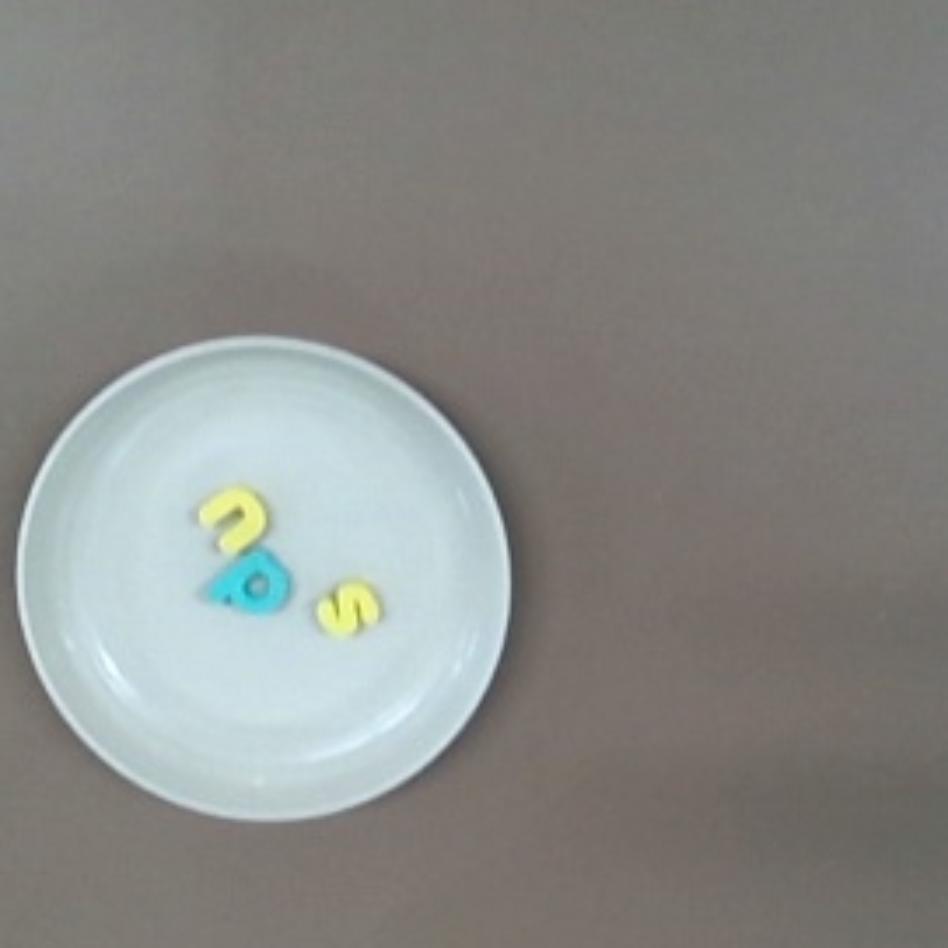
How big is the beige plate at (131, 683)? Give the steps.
Physical size ≈ 19.9 cm
Opposite edges: (15, 578), (512, 578)
Size in pixels = 512 − 15 = 497 px
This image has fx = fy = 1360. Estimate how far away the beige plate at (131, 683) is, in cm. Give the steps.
Distance from the camera = focal length × physical size ÷ size in pixels = 1360 × 19.9 ÷ 497 = 54.5 cm
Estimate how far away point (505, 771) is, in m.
0.58
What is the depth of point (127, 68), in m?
0.52
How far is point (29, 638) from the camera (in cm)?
54.5
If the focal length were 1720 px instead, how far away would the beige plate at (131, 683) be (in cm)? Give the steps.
Distance from the camera = focal length × physical size ÷ size in pixels = 1720 × 19.9 ÷ 497 = 68.9 cm
